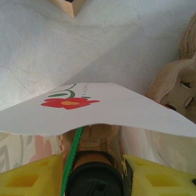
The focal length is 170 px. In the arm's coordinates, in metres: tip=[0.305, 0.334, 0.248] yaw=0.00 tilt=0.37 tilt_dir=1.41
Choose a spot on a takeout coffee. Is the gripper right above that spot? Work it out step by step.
Takeout coffee: at (93, 184)
Going straight down, the gripper lands at: (83, 107)
Gap right in the picture ≈ 0.009 m
Gap up in the picture ≈ -0.093 m
Picture right, in the arm's axes = (cos(yaw), sin(yaw)) = (cos(0.00), sin(0.00)) = (1.000, 0.000)
Picture up, in the arm's axes = (-sin(yaw), cos(yaw)) = (0.000, 1.000)
Move = gap right × picture right + gap up × picture up = 0.009 × (1.000, 0.000) + (-0.093) × (0.000, 1.000) = (0.009, -0.093) m
Target = tip + move = (0.305, 0.334) + (0.009, -0.093) = (0.314, 0.241) m
Length of the move = √(0.009² + (-0.093)²) = 0.093 m
Lined up (within 0.02 m)? 0.093 ≥ 0.02, so no
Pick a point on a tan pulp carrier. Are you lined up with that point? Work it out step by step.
Tan pulp carrier: at (97, 131)
Going straight down, the gripper lands at: (83, 107)
Gap right in the picture ≈ 0.024 m
Gap up in the picture ≈ -0.043 m
Picture right, in the arm's axes = (cos(yaw), sin(yaw)) = (cos(0.00), sin(0.00)) = (1.000, 0.000)
Picture up, in the arm's axes = (-sin(yaw), cos(yaw)) = (0.000, 1.000)
Move = gap right × picture right + gap up × picture up = 0.024 × (1.000, 0.000) + (-0.043) × (0.000, 1.000) = (0.024, -0.043) m
Target = tip + move = (0.305, 0.334) + (0.024, -0.043) = (0.329, 0.291) m
Length of the move = √(0.024² + (-0.043)²) = 0.049 m
Lined up (within 0.02 m)? 0.049 ≥ 0.02, so no
